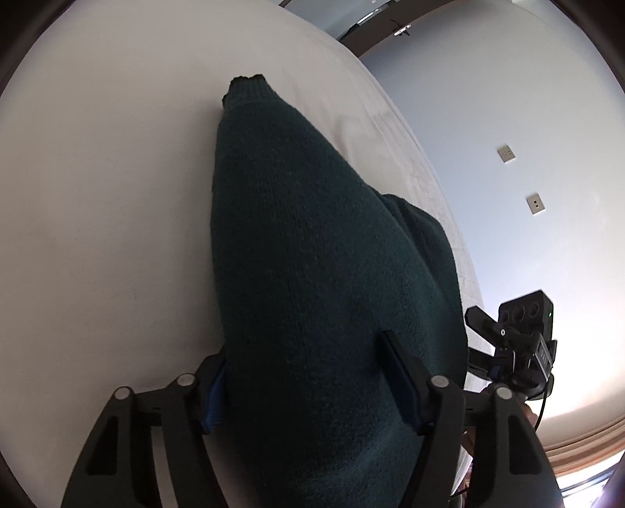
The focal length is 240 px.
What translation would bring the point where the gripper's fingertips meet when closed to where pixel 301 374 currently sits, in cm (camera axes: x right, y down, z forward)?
(-0.4, 0.2, -5.2)

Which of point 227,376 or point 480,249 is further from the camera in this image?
point 480,249

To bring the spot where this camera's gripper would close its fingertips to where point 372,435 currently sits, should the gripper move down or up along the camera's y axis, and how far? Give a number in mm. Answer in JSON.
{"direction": "down", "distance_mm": 36}

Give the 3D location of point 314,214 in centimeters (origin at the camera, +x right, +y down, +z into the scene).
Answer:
(0.1, -2.4, 10.0)

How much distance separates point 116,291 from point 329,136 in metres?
0.27

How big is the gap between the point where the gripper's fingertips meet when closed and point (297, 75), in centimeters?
36.6

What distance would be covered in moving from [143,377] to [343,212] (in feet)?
0.39

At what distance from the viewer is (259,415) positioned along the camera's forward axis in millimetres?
76

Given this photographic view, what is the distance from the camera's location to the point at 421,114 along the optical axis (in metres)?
1.24

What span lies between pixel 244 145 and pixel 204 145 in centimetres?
5.7

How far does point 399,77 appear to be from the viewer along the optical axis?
128.3cm

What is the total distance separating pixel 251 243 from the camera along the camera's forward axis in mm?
90

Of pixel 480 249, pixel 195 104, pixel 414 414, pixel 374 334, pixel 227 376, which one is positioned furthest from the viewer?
pixel 480 249

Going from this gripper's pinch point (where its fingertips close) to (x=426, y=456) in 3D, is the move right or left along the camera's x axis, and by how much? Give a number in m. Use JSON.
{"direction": "right", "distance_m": 0.029}

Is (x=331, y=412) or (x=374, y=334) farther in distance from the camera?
(x=374, y=334)

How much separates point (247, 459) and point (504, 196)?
1481 millimetres

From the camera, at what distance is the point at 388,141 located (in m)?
0.41

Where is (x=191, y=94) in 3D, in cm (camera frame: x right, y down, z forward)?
(-10.0, -14.6, 14.0)

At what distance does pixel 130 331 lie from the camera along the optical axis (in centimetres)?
8.2

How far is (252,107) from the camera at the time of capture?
117 mm

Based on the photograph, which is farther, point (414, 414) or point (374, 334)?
point (374, 334)

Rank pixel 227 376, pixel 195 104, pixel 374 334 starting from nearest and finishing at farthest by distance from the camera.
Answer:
pixel 227 376, pixel 374 334, pixel 195 104

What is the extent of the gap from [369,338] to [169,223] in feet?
0.38

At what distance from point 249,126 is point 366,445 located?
0.17m

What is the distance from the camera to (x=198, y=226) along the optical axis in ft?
0.40

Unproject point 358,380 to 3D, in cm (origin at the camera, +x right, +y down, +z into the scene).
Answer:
(1.9, 4.4, 8.9)

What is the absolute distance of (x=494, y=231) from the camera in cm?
103.1
